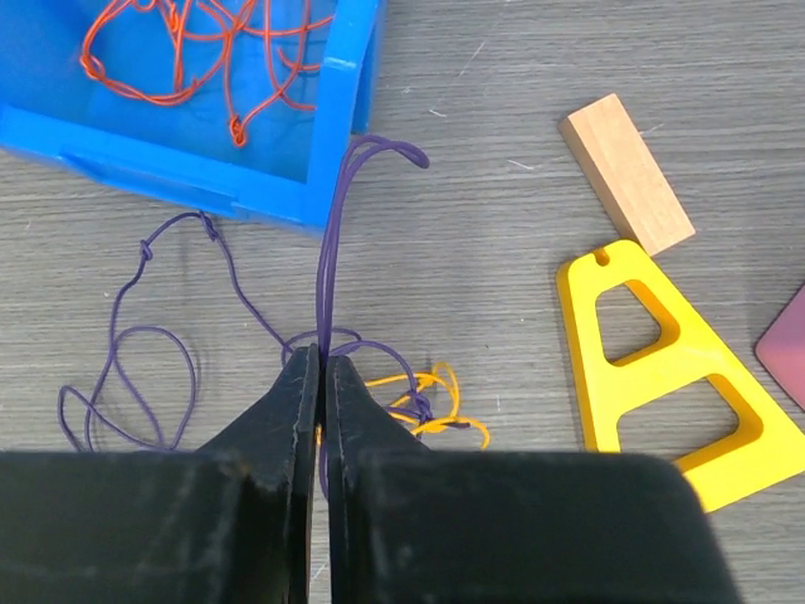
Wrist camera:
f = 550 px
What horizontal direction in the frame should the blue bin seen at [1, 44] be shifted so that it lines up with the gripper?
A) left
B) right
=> B
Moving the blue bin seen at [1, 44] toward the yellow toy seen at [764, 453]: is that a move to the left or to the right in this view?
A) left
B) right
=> B
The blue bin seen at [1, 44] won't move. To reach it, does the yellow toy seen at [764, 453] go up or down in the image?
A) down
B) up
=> B
